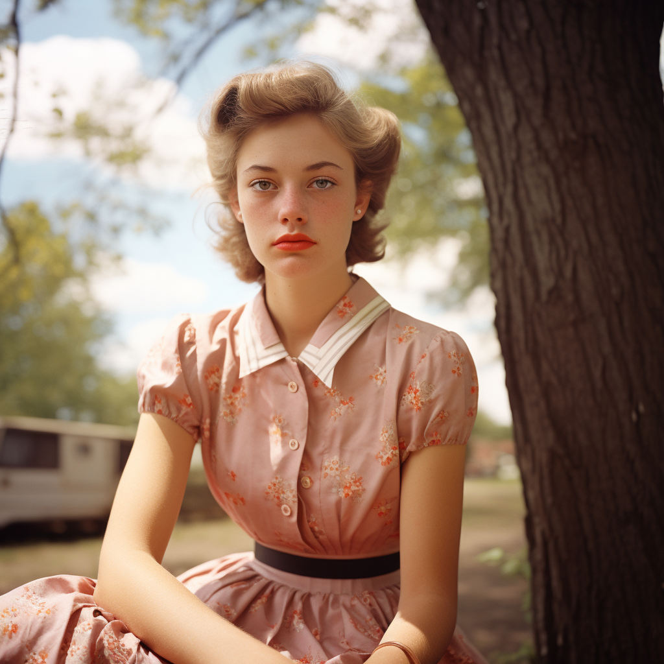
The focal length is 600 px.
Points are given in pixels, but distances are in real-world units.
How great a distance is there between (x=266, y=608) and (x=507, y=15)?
2215 millimetres

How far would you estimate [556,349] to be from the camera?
2.15m

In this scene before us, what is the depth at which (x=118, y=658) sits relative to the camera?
1.16 meters

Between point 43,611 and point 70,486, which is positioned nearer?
point 43,611

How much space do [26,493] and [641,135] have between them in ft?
26.3

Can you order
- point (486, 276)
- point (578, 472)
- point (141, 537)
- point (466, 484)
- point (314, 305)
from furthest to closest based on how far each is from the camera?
point (466, 484), point (486, 276), point (578, 472), point (314, 305), point (141, 537)

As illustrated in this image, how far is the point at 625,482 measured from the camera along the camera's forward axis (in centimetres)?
204

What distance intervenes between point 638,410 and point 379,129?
4.25ft

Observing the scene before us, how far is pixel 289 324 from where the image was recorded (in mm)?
1666

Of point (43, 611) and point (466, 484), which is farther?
point (466, 484)

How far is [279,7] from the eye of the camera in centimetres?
451

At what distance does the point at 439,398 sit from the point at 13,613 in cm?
98

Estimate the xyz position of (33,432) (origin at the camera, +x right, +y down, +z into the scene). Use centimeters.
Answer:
(-393, 133, 786)

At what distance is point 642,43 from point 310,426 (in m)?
1.92

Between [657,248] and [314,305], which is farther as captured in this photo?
[657,248]

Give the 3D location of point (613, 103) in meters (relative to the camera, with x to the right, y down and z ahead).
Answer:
(1.01, -0.82, 2.15)

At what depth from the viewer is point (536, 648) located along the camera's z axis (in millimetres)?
2266

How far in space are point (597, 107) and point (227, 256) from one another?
1427mm

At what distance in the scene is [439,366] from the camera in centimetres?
143

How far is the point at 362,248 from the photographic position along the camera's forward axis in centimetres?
189

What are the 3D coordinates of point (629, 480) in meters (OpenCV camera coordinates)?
(1.02, 0.51, 2.04)

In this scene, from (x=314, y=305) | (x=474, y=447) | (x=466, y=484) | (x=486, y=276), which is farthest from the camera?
(x=474, y=447)

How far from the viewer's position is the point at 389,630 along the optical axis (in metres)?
1.27
